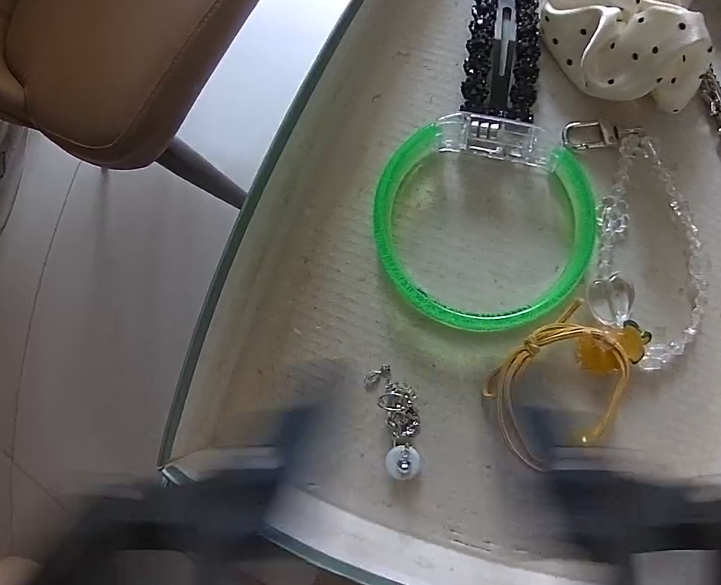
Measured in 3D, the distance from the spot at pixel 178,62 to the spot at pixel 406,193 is 0.307 m.
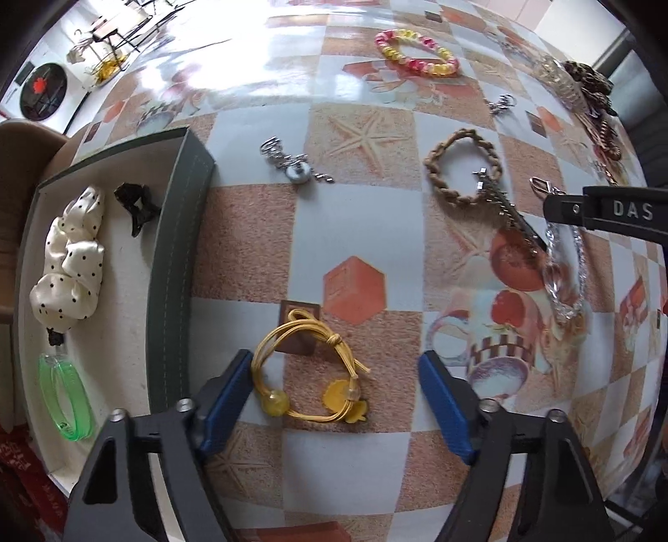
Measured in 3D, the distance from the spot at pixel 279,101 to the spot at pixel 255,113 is 0.018 m.
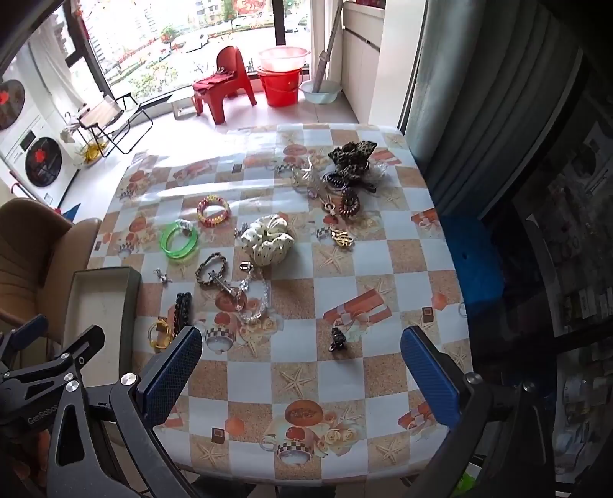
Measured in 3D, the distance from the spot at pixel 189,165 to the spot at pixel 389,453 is 0.696 m.
